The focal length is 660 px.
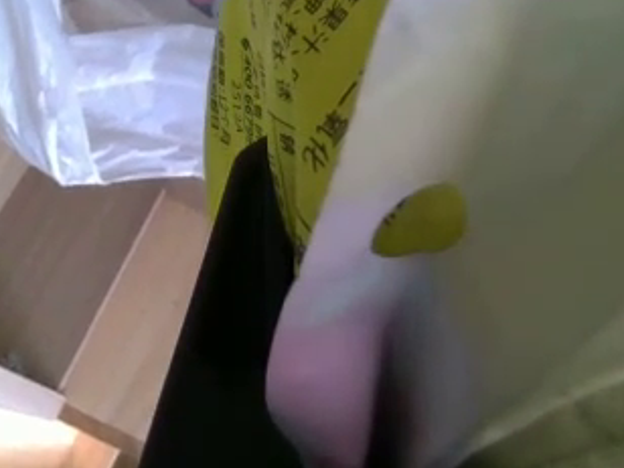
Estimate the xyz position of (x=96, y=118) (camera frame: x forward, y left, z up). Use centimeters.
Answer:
(37.1, 12.5, 6.7)

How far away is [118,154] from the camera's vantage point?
1.304 ft

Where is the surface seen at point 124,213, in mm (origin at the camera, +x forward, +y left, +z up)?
(672, 195, 22)

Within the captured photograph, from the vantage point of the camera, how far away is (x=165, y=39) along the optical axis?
37.3 centimetres

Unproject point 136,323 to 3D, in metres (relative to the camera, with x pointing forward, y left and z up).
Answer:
(0.659, 0.177, -0.089)

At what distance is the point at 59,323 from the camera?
0.627 m

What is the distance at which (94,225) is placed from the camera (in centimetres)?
66.3

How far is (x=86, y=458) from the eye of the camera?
149.2cm

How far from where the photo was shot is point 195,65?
38.9cm

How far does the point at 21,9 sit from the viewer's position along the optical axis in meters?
0.294

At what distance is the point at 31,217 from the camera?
0.651m

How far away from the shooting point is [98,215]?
66.6 centimetres
